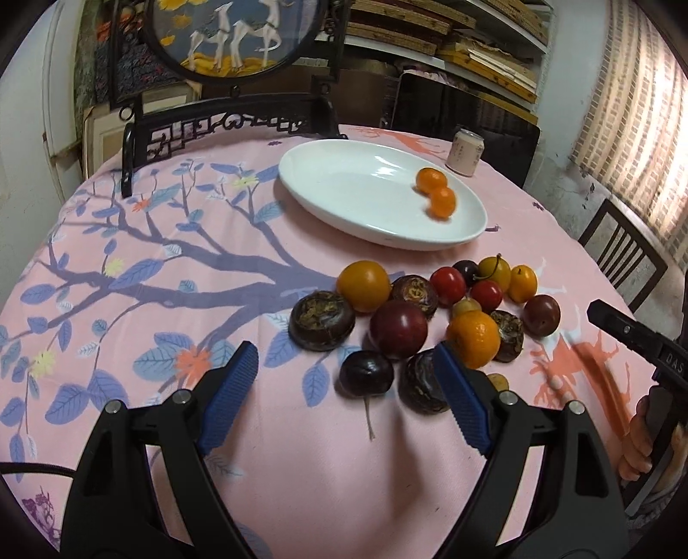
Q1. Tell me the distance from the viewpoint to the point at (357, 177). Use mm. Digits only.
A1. 342

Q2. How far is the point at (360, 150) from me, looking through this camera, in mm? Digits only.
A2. 378

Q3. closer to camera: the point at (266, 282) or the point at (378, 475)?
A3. point at (378, 475)

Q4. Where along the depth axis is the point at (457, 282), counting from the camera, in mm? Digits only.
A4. 197

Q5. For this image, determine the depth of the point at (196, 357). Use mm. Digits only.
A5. 141

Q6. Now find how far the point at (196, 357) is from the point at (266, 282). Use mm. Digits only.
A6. 78

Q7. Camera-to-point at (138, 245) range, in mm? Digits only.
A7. 198

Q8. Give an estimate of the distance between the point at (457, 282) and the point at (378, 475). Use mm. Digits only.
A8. 151

